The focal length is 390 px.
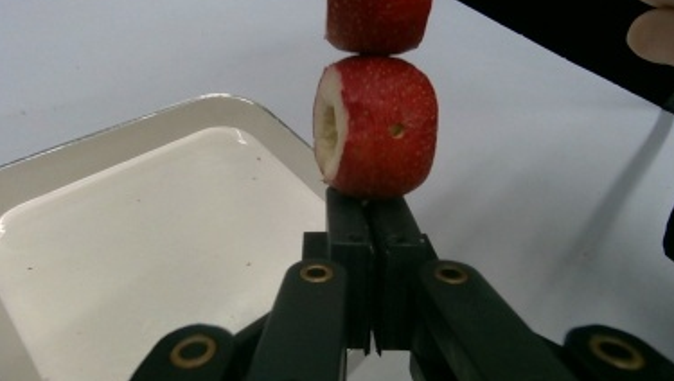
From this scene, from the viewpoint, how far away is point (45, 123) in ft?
0.66

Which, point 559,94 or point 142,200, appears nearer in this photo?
point 142,200

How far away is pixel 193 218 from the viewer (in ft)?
0.59

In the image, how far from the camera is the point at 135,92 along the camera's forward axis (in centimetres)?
23.0

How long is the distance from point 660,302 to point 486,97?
175mm

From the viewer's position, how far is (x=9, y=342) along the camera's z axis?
127mm

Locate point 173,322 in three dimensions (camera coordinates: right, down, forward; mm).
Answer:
(-63, 51, 147)

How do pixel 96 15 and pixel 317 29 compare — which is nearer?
pixel 96 15

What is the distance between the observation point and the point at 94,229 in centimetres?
16.5

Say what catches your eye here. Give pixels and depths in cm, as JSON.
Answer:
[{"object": "white tray", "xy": [74, 234], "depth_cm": 16.1}]

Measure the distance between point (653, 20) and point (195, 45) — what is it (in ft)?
0.84

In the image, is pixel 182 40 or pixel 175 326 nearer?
pixel 175 326

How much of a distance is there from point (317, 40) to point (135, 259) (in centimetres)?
22.8

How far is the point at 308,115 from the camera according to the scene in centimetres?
25.1

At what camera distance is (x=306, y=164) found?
0.21 meters

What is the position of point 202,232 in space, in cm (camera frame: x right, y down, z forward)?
(-6.2, 1.9, 17.6)

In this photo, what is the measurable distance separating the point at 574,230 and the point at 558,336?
0.08 metres

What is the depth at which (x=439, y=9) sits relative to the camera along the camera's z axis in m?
0.41
